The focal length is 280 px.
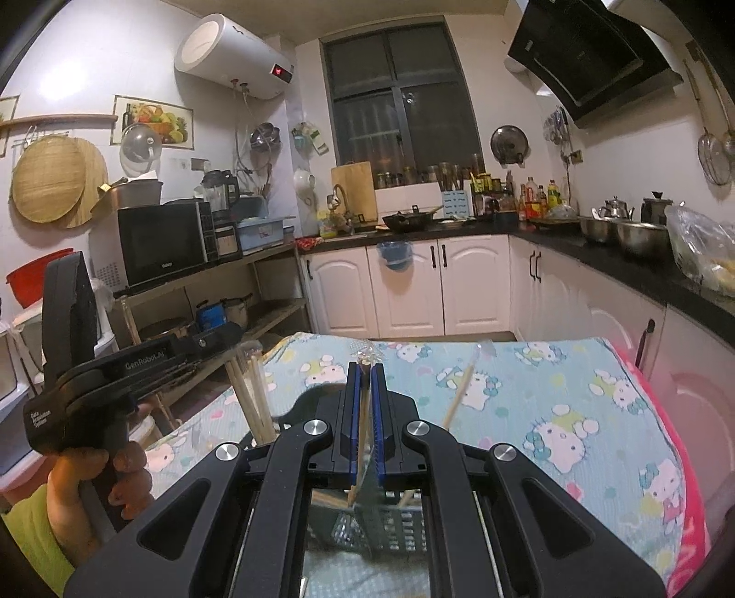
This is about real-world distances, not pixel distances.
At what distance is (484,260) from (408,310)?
0.539 m

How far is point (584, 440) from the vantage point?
9.75 inches

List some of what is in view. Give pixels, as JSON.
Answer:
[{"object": "plastic-wrapped chopstick", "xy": [364, 425]}]

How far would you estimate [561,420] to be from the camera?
0.976ft

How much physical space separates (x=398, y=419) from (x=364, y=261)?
156.4 centimetres

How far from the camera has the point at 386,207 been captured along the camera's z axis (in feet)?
6.674

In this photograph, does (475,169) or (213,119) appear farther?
(475,169)

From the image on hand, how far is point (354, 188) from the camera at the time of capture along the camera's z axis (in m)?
2.002

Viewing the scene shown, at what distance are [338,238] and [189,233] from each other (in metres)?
1.158

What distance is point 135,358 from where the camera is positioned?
108 mm

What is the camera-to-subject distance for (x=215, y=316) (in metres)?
1.023

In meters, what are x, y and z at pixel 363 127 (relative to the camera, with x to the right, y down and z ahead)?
(-0.016, -1.474, 2.051)

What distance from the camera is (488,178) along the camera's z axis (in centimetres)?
172.0

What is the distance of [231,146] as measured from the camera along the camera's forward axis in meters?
1.523

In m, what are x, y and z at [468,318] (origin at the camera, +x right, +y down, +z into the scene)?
(0.616, 0.092, 1.597)

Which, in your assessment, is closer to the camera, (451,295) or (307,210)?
(451,295)

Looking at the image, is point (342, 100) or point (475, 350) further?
point (342, 100)

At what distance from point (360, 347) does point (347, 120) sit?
7.140 feet
